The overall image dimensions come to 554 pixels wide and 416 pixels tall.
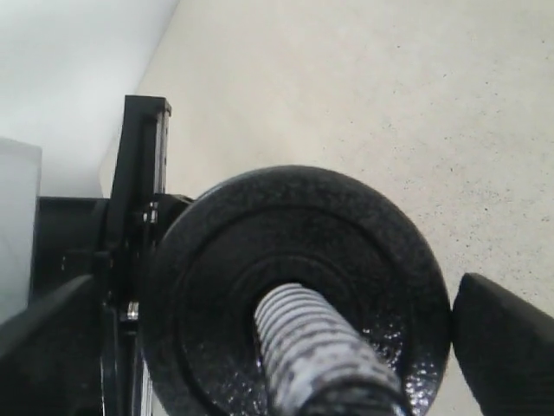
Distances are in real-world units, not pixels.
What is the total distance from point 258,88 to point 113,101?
1.446ft

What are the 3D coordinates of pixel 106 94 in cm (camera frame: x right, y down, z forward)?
(-31.9, -17.9, 81.0)

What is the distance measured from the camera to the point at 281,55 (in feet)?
1.578

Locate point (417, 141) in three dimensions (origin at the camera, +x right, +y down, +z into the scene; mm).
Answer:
(104, -35, 312)

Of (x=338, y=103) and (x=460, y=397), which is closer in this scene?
(x=460, y=397)

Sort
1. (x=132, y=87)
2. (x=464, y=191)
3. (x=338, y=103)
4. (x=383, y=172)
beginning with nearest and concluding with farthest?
(x=464, y=191)
(x=383, y=172)
(x=338, y=103)
(x=132, y=87)

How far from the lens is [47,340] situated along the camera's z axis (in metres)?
0.095

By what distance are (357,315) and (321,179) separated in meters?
0.038

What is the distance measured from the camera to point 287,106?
1.471 feet

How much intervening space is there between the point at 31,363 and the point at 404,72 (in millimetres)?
319

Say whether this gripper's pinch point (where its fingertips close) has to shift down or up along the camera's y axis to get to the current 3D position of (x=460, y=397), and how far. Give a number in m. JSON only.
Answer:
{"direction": "down", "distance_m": 0.086}

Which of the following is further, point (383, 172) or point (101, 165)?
point (101, 165)

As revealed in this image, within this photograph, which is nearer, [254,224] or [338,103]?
[254,224]

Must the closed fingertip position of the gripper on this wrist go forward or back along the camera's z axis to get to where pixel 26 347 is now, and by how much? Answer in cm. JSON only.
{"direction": "back", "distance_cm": 3.2}

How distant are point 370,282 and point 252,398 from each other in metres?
0.045

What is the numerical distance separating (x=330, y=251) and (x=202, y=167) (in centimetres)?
45.6

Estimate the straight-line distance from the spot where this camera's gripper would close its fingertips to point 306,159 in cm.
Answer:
29.1

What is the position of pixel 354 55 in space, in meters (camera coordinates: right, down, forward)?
(0.072, -0.121, 0.388)

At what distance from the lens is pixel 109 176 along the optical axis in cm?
87.7

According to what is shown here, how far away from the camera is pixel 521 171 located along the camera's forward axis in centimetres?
25.1

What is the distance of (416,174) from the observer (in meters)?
0.306

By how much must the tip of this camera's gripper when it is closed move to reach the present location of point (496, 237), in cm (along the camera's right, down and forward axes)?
(13.0, -0.4, 13.2)

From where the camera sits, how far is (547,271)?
0.748ft

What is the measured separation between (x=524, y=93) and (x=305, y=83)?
0.708 ft

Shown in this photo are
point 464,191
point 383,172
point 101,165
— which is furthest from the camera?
point 101,165

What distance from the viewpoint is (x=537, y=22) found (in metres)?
0.267

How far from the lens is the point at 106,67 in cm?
77.2
